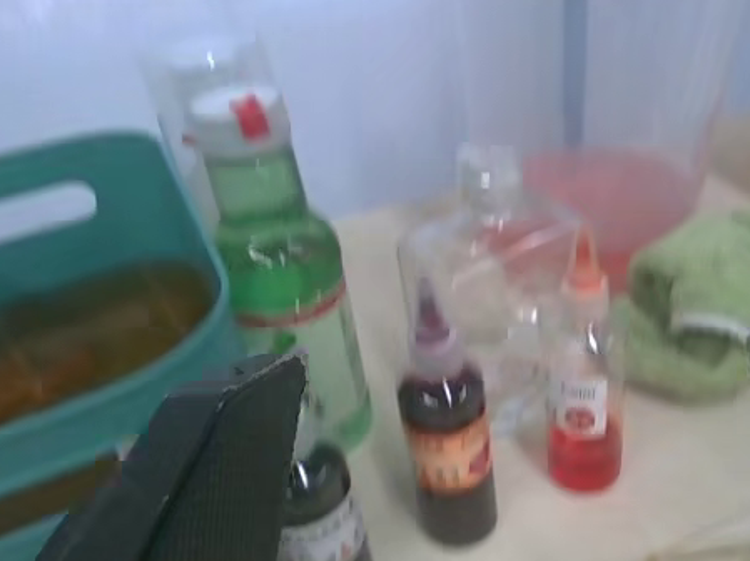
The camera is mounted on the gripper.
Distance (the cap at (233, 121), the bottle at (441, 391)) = 14 cm
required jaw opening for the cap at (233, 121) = 4 cm
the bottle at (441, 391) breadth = 3 cm
